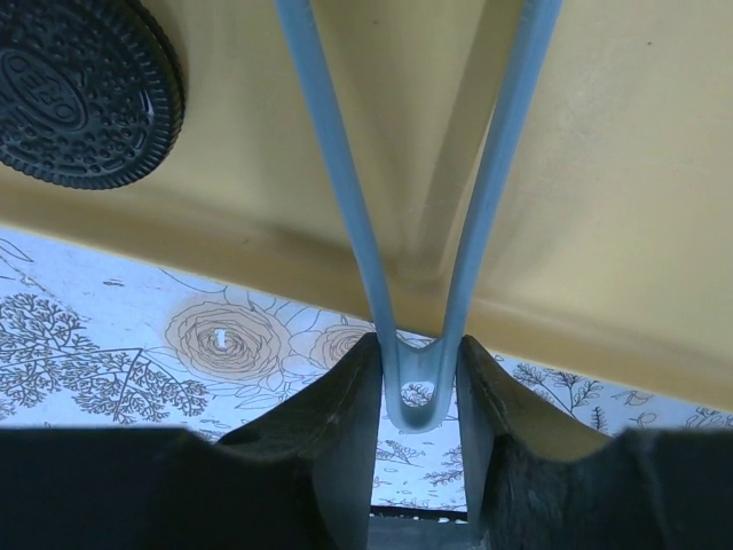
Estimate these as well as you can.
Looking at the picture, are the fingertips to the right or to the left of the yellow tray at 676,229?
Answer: left
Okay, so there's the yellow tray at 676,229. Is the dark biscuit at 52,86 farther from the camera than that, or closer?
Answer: closer
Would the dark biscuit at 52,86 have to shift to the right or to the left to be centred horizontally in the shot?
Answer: right
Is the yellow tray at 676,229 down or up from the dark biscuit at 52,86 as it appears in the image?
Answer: down
